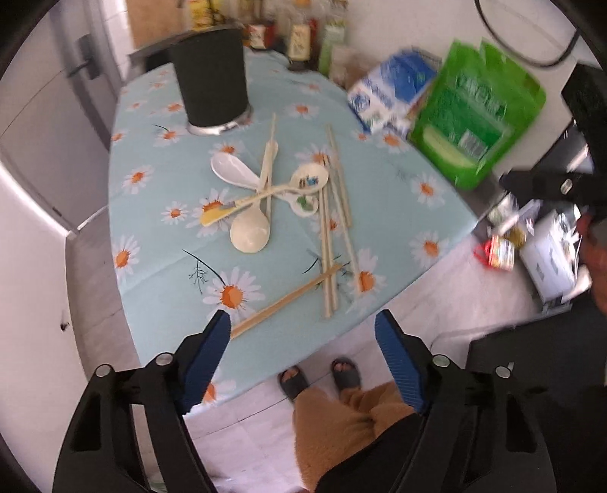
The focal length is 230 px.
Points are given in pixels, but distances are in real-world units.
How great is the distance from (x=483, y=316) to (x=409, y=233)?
140.2 cm

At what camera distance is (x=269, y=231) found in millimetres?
243

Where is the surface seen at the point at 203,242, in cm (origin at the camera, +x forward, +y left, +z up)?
(24.1, 11.2, 1.2)

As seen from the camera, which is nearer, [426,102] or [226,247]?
[226,247]

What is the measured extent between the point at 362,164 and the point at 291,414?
107.1cm

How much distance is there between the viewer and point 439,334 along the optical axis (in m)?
1.09

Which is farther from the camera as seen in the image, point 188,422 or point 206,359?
point 188,422

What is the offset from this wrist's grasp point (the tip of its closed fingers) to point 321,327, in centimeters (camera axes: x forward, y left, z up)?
(8.4, -1.6, -3.6)

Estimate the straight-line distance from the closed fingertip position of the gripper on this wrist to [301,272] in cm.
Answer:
10.6

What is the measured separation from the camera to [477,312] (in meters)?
1.14

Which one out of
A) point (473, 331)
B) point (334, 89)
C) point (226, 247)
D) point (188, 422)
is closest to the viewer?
point (226, 247)

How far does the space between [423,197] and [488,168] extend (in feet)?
0.42

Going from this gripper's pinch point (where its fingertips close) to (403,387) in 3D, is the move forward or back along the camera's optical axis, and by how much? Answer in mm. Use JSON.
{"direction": "back", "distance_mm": 54}

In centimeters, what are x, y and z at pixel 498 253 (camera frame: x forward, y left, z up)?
(117.0, -129.2, 0.1)

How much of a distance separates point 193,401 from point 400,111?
429mm

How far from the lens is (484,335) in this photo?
93.2 cm

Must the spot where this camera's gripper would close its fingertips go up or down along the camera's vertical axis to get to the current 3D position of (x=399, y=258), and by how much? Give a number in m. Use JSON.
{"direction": "up", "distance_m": 0.029}

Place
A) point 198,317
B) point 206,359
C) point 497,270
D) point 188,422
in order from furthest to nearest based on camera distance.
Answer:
point 497,270
point 188,422
point 198,317
point 206,359

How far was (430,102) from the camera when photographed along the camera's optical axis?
0.907 ft

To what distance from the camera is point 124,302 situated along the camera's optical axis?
20.4 centimetres

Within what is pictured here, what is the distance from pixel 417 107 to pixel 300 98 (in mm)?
212

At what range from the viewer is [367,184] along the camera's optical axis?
0.29 metres

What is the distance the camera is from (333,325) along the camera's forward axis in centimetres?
21.5

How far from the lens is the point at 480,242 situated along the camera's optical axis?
1330 millimetres

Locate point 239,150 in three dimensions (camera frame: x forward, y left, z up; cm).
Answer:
(30.2, 9.2, 14.7)

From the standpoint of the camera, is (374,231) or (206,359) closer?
(206,359)

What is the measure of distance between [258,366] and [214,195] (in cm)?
20.2
